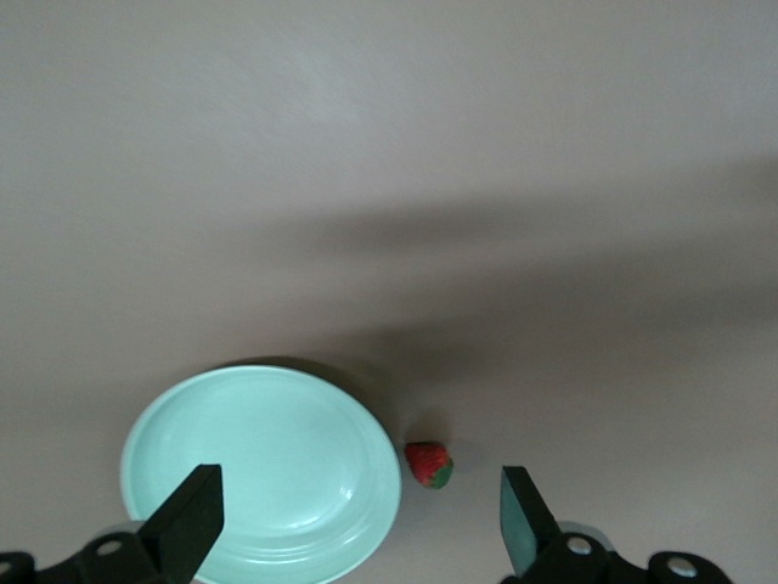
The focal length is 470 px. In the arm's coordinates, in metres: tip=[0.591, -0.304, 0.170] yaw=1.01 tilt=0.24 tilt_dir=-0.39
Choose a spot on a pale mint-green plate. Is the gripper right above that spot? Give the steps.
Pale mint-green plate: pixel (306, 459)
Spot straight below the gripper: (366, 304)
Offset right in the picture ≈ -0.052 m
Offset up in the picture ≈ -0.122 m
Picture right, in the arm's axes = (cos(yaw), sin(yaw)) = (cos(1.01), sin(1.01)) = (0.532, 0.847)
Picture up, in the arm's axes = (-sin(yaw), cos(yaw)) = (-0.847, 0.532)
Move = offset right · picture right + offset up · picture up = -0.052 · (0.532, 0.847) + (-0.122) · (-0.847, 0.532) = (0.076, -0.109) m
Target = tip + move = (0.591, -0.304) + (0.076, -0.109) = (0.667, -0.413) m
Length of the move = √(0.076² + (-0.109)²) = 0.133 m
Lined up (within 0.02 m)? 0.133 ≥ 0.02, so no
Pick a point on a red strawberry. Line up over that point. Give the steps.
Red strawberry: pixel (430, 462)
Spot straight below the gripper: (366, 304)
Offset right in the picture ≈ 0.041 m
Offset up in the picture ≈ -0.109 m
Picture right, in the arm's axes = (cos(yaw), sin(yaw)) = (cos(1.01), sin(1.01)) = (0.532, 0.847)
Picture up, in the arm's axes = (-sin(yaw), cos(yaw)) = (-0.847, 0.532)
Move = offset right · picture right + offset up · picture up = 0.041 · (0.532, 0.847) + (-0.109) · (-0.847, 0.532) = (0.114, -0.023) m
Target = tip + move = (0.591, -0.304) + (0.114, -0.023) = (0.705, -0.327) m
Length of the move = √(0.114² + (-0.023)²) = 0.116 m
Lined up to begin with (within 0.02 m)? 0.116 ≥ 0.02, so no
